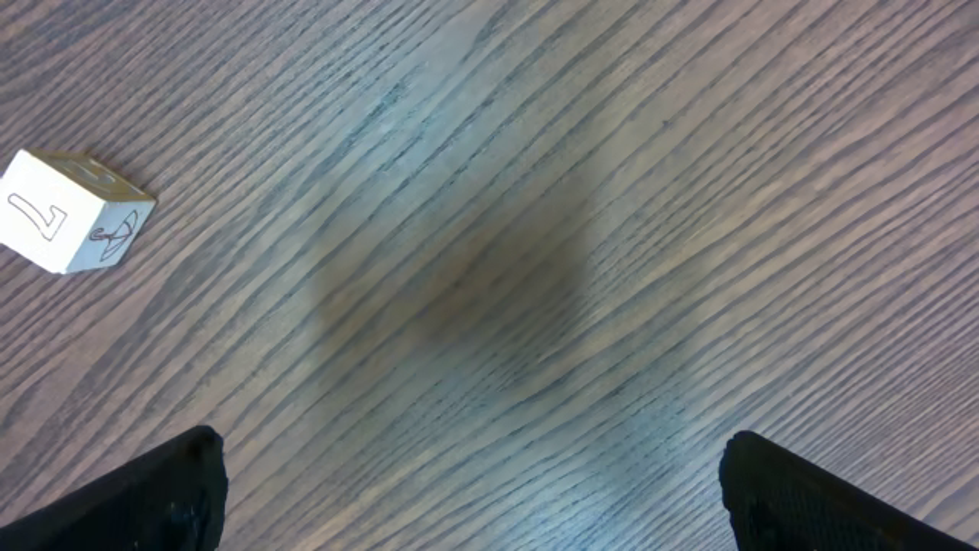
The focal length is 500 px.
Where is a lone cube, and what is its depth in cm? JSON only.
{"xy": [69, 216], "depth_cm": 16.0}
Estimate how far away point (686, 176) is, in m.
0.197
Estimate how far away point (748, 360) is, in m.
0.210
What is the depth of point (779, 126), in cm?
19.6
